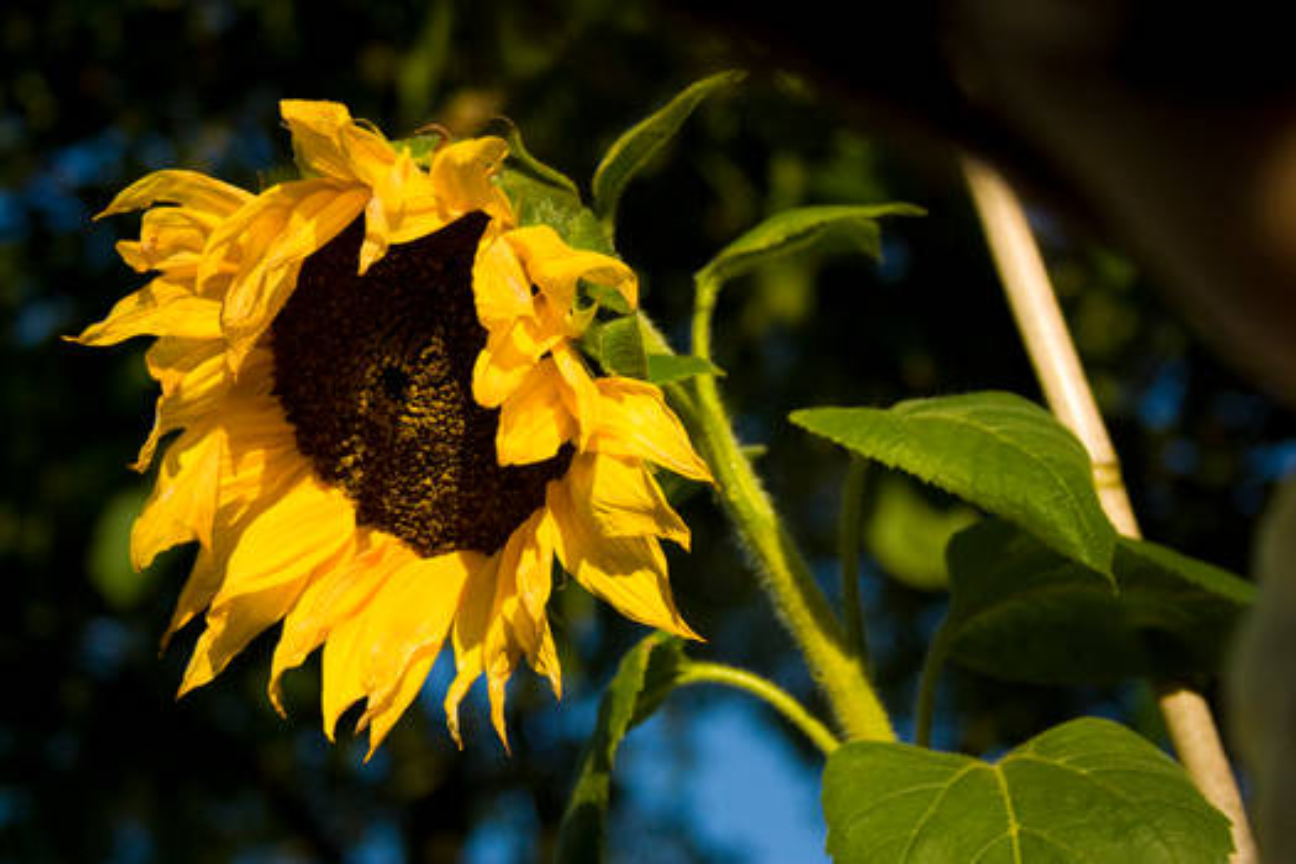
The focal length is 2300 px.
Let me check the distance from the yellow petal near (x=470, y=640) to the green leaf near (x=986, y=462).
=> Roughly 17.1 cm in a straight line.
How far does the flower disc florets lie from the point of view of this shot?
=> Around 71.2 cm.
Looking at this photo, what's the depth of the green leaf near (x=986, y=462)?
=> 65.5 cm from the camera.
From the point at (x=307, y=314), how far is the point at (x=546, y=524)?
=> I get 10.7 cm.
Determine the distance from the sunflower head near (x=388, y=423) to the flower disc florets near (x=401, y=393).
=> 1.1 cm or so.
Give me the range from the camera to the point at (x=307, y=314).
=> The camera is 72.6 cm from the point at (x=307, y=314).
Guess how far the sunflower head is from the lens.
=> Depth: 71.7 cm.
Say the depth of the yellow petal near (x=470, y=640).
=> Around 71.2 cm.
